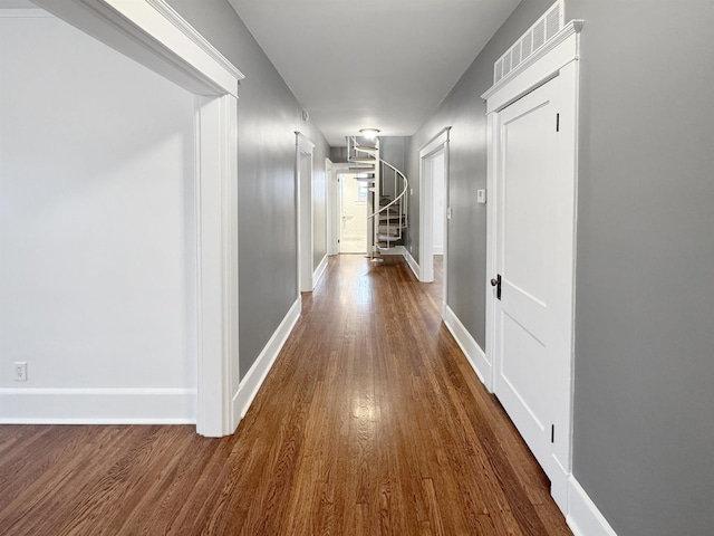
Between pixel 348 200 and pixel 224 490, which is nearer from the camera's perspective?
pixel 224 490

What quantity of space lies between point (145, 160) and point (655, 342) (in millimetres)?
2566

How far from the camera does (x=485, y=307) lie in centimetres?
330

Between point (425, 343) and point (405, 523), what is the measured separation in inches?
99.2

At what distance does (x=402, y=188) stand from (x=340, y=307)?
4.98 metres

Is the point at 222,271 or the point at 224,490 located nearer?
the point at 224,490

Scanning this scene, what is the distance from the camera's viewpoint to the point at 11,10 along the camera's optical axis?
2.54m

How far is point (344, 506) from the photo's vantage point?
6.49 ft

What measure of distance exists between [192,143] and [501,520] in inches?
94.6

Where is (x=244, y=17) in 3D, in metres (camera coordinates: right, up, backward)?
(-0.68, 1.53, -2.80)

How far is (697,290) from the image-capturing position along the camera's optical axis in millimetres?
1141

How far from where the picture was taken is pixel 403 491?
2078 mm

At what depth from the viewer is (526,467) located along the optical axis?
2277 mm

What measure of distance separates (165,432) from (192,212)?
126cm

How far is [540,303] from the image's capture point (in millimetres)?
2293

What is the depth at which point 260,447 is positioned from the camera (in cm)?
248

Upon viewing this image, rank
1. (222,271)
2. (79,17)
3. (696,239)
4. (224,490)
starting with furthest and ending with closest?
(222,271) → (224,490) → (79,17) → (696,239)

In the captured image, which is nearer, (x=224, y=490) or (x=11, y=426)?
(x=224, y=490)

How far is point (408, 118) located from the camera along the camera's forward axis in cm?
649

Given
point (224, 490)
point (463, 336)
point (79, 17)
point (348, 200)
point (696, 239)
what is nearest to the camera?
point (696, 239)

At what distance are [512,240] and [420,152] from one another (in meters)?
4.53

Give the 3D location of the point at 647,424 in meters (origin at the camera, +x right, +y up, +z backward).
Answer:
(0.87, -0.47, -1.37)

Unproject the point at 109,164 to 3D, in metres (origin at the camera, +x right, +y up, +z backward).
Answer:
(-1.41, 0.59, -2.62)
